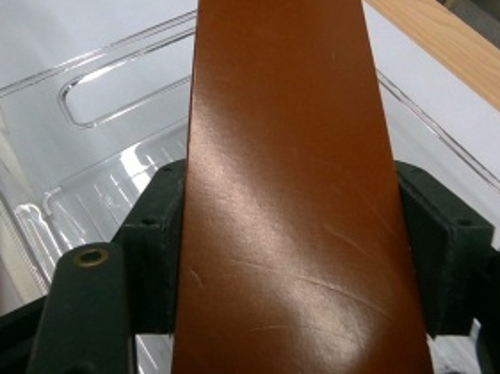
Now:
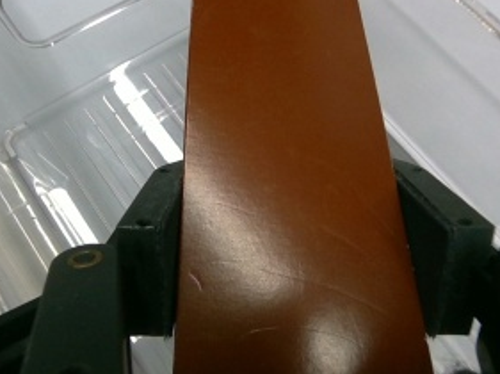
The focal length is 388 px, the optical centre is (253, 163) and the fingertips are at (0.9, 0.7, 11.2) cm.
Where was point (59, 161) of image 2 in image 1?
[87, 218]
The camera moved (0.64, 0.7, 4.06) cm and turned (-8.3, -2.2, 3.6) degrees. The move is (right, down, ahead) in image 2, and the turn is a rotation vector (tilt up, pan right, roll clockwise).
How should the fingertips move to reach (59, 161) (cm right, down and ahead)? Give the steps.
Match in image 1: (87, 218)
Lens distortion: small
Without the rotation = (87, 218) rotated by (8.3, 2.2, -3.6) degrees = (108, 171)
Disparity in x = 108 - 59 = 49 px
Pixels from centre = 108 - 253 = -145 px
Depth = (focal length · move right - pixels from centre · move ahead) / disparity = (388 · 0.64 - (-145) · 4.06) / 49 = (248.32 - (-588.7)) / 49 = 837.02 / 49 = 17.1 cm
Right of the camera = (x - centre x) · depth / focal length = (59 - 253) · 17.1 / 388 = -8.6 cm
Down from the camera = (y - centre y) · depth / focal length = (161 - 163) · 17.1 / 388 = -0.1 cm
Offset = (right, down, depth) - fingertips = (-8.6, -0.1, 17.1) - (0.9, 0.7, 11.2) = (-9.5, -0.8, 5.9) cm
Between the fingers? no
